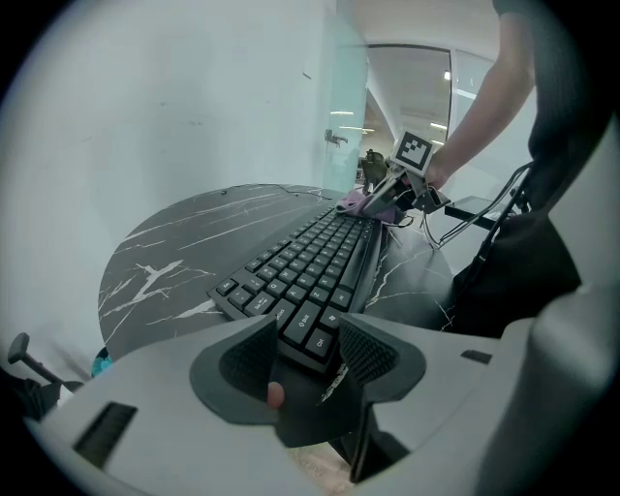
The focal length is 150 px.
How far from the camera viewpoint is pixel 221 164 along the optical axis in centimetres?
51.4

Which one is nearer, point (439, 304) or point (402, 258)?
point (439, 304)

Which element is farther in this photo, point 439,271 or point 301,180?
point 301,180

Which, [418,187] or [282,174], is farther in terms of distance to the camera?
[282,174]

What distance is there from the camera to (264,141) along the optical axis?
63.0 cm

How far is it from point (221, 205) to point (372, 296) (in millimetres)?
441

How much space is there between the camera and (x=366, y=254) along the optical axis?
204 mm

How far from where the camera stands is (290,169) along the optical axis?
843mm

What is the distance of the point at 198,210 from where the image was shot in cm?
34.6

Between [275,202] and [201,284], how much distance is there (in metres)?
0.330

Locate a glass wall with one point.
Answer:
(344, 116)

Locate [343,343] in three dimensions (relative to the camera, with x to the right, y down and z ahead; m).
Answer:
(0.028, 0.078, 0.104)

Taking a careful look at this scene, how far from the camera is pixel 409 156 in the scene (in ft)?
0.639

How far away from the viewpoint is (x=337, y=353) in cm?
9.9

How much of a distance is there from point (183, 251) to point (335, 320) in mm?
249

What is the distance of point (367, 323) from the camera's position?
0.298ft

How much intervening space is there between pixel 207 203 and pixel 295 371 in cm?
49.1

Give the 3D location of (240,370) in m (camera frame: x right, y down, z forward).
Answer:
(-0.039, 0.071, 0.064)
